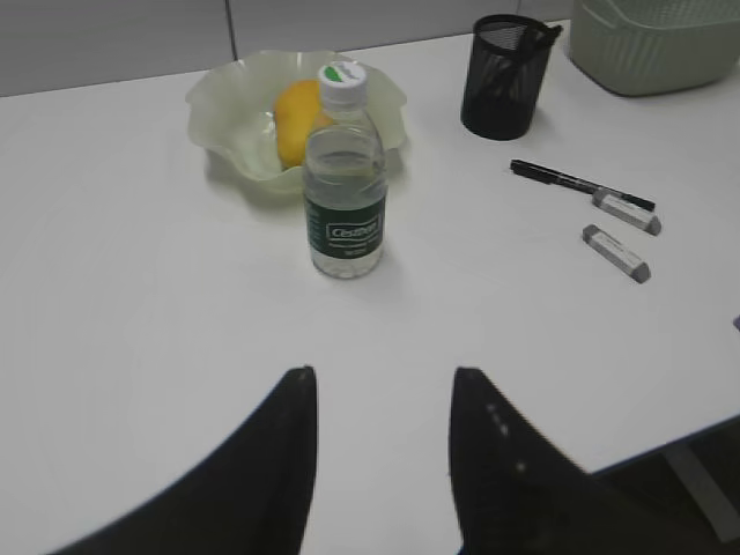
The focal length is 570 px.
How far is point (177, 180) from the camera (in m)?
0.542
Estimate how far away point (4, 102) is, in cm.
61.7
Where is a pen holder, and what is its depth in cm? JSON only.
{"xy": [510, 54], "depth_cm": 54.0}
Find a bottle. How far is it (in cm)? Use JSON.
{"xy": [345, 187], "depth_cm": 39.8}
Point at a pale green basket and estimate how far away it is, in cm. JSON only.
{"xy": [638, 46], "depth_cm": 63.0}
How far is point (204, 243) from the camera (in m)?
0.487
